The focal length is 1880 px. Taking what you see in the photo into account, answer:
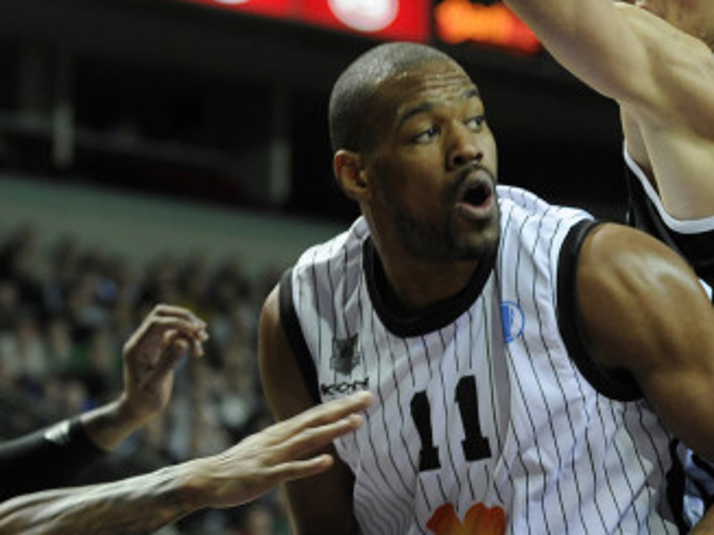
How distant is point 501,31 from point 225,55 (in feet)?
12.2

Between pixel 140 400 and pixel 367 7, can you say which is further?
pixel 367 7

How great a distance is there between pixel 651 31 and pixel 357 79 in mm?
614

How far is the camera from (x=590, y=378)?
3.79 metres

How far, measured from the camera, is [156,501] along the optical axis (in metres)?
3.63

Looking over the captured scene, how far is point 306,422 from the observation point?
3572mm

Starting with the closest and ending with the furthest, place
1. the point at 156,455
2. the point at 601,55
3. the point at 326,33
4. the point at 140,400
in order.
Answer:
the point at 601,55
the point at 140,400
the point at 156,455
the point at 326,33

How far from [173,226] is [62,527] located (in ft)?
69.8

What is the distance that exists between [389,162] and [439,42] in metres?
20.6

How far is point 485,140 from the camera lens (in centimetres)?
381

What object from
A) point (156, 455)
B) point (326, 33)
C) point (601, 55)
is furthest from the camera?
point (326, 33)

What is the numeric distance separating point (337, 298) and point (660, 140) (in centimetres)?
79

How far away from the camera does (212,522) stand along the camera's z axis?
635 inches

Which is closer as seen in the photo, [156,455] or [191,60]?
[156,455]

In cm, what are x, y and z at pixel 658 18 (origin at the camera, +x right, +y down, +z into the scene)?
(65, -54, 404)

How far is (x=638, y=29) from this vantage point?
381cm

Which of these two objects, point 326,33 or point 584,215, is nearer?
point 584,215

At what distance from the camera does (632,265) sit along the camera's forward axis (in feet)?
12.0

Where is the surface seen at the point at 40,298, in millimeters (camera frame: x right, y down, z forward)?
(-3260, 312, 19511)

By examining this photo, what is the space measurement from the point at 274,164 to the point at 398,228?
2338 cm

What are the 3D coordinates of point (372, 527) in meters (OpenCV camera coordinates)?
(0.03, 0.58, 4.27)

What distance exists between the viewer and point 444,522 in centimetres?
400

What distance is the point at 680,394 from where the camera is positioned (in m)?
3.60
